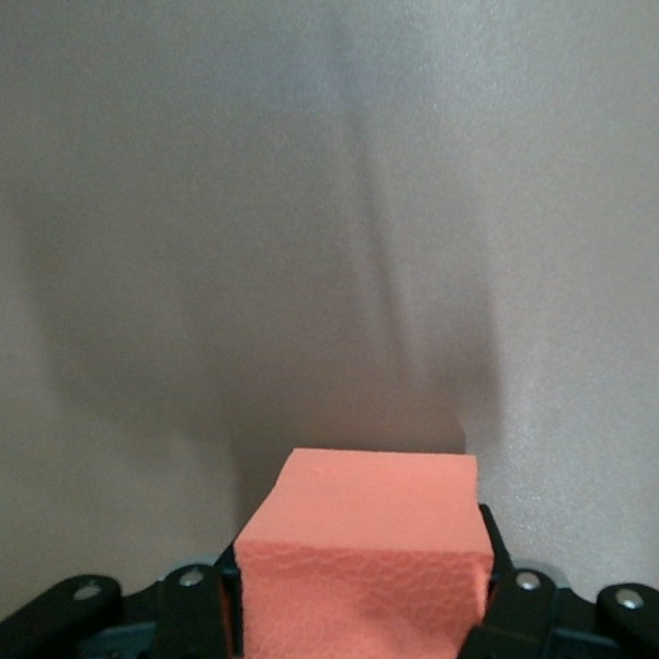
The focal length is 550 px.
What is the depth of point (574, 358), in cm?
17.8
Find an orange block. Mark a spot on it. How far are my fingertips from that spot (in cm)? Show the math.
Where the fingertips would meet: pixel (375, 547), depth ≈ 16.4 cm
Orange block: pixel (366, 553), depth ≈ 11.6 cm
Forward = object depth - fingertip depth = 11.6 - 16.4 = -4.8 cm
Right of the fingertips ≈ 0.1 cm
Down from the fingertips ≈ -1.7 cm
Straight-line distance = √(forward² + right² + down²) = √((-4.8)² + 0.1² + (-1.7)²) = 5.1 cm
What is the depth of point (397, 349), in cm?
17.7
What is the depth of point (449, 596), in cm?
11.7
